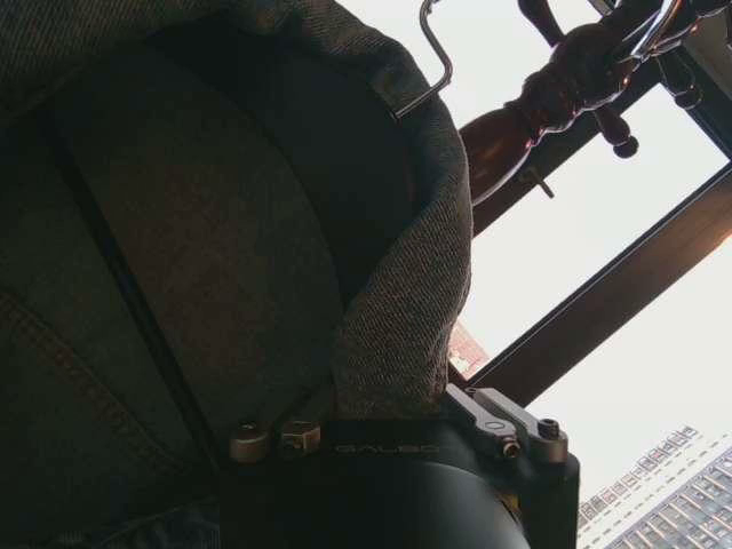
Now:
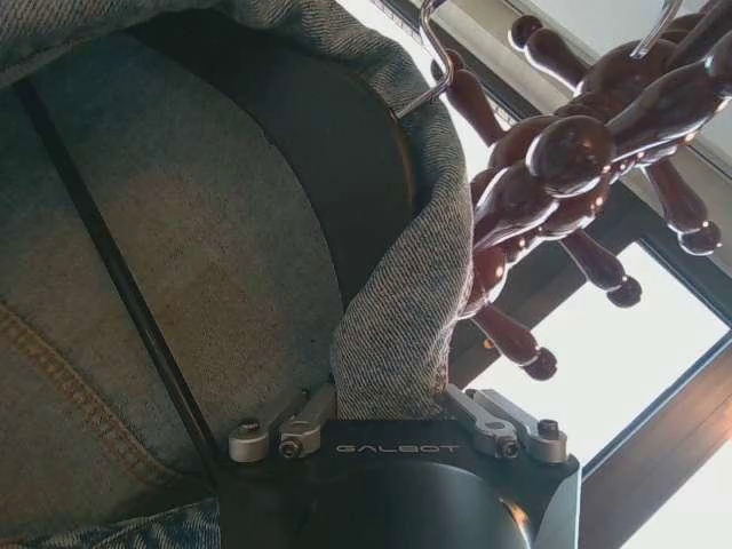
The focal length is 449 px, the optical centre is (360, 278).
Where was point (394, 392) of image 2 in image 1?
moved
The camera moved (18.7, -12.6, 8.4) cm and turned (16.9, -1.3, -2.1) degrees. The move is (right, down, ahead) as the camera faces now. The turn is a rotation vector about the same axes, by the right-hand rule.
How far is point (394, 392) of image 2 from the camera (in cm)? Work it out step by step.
Match in image 1: it moved, so can't triangulate
Estimated depth ≈ 11.8 cm
